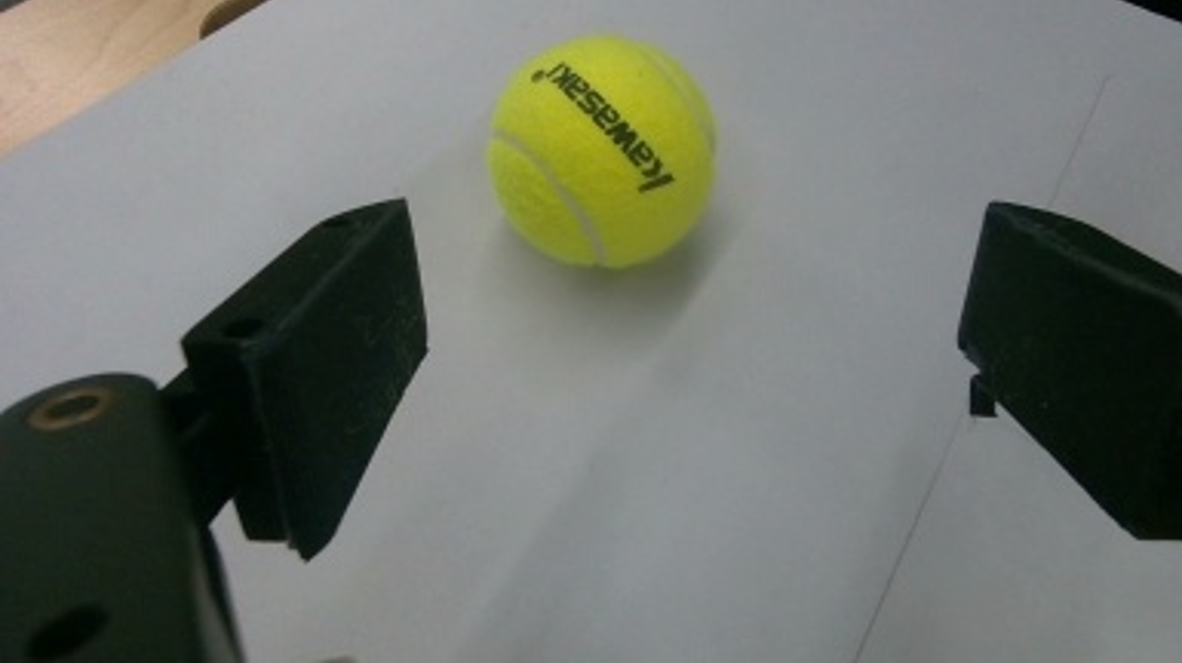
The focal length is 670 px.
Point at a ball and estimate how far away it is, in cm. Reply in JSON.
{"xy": [600, 151], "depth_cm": 16.7}
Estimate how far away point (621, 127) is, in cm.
16.7
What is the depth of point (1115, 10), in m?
0.321
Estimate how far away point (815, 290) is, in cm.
22.0
